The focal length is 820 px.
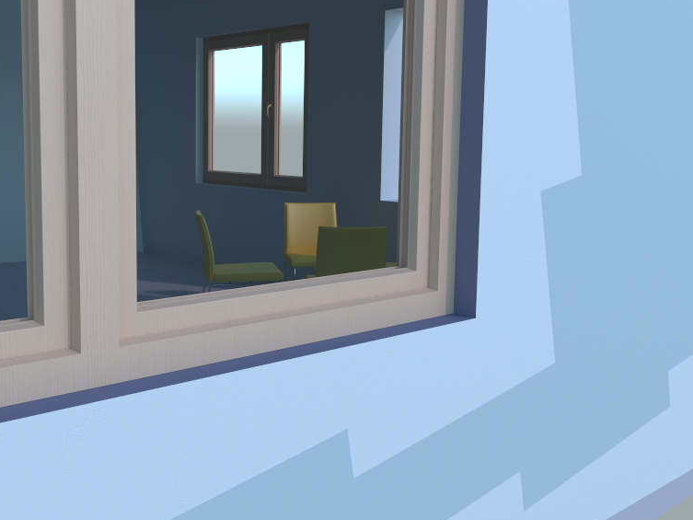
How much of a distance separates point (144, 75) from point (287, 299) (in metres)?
6.48

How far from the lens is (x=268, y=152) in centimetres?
645

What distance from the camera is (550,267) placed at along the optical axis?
2165mm

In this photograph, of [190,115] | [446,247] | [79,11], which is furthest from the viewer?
[190,115]

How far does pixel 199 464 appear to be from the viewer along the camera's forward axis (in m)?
1.44

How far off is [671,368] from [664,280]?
31 centimetres

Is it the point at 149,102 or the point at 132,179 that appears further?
the point at 149,102

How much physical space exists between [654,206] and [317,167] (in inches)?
144

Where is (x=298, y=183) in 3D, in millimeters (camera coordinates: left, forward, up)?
(367, 6224, 585)

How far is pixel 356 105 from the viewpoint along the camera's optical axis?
5.63 meters

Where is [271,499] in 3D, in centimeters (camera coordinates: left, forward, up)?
(14, 157, -46)

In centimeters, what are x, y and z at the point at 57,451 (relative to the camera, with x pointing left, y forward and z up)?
(44, 125, -29)

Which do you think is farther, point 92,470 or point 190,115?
point 190,115

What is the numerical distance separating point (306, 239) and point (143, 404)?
160 inches

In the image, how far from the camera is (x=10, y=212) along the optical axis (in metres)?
6.98

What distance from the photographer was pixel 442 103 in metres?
1.89

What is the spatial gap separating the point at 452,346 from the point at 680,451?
54.3 inches

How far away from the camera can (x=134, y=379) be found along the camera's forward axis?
4.60 feet

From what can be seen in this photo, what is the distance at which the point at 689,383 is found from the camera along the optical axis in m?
2.86

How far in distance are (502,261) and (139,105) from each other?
250 inches

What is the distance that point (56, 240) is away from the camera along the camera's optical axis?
1.30 metres

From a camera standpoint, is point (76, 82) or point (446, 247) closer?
point (76, 82)

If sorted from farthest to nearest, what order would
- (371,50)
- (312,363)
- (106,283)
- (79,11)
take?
1. (371,50)
2. (312,363)
3. (106,283)
4. (79,11)
